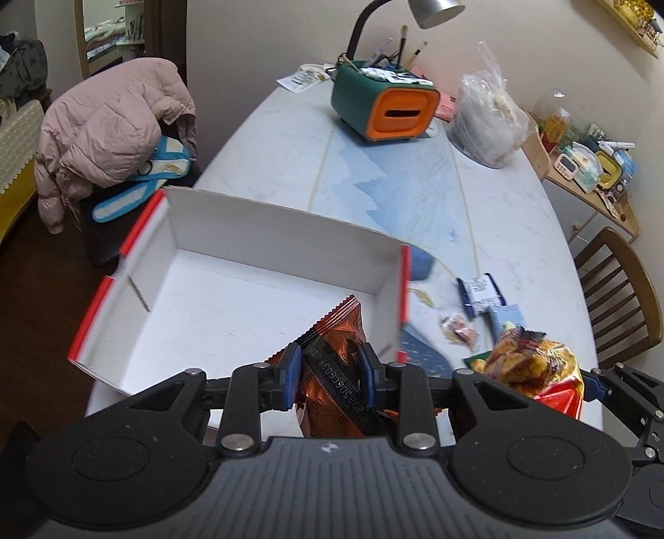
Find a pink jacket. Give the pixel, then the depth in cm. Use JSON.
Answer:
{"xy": [111, 124], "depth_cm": 62.7}

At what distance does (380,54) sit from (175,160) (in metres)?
0.704

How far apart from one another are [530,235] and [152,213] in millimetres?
678

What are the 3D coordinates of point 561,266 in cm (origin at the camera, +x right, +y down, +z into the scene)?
(50.4, -2.1, 53.6)

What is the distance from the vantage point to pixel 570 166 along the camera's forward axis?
28.50 inches

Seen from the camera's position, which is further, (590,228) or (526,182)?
(590,228)

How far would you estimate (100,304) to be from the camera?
220 millimetres

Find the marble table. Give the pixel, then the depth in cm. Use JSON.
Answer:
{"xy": [510, 199], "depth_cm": 62.3}

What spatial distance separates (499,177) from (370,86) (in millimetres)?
404

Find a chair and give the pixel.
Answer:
[623,299]

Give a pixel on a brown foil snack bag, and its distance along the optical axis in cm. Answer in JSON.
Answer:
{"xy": [338, 331], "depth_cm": 15.0}

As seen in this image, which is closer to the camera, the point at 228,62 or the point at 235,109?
the point at 228,62

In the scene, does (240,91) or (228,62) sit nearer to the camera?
(228,62)

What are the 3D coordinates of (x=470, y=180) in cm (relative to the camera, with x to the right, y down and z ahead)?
(31.8, -21.5, 62.1)

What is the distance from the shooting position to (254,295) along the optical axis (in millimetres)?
371

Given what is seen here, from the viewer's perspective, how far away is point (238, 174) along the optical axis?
1.586 ft

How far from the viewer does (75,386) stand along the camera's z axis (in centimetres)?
77.5

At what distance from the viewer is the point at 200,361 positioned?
1.028 feet

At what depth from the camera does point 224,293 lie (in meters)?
0.364

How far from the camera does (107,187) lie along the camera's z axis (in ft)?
2.516

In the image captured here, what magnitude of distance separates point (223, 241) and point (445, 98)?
91.3 cm
